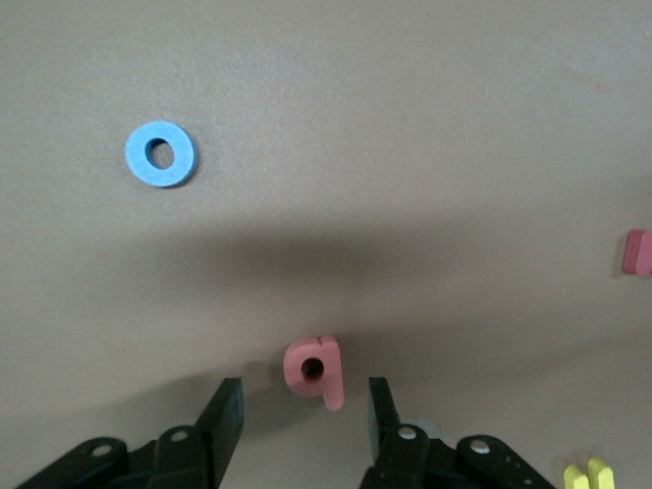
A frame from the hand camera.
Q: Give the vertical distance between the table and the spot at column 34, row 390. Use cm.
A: 0 cm
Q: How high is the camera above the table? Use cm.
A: 17 cm
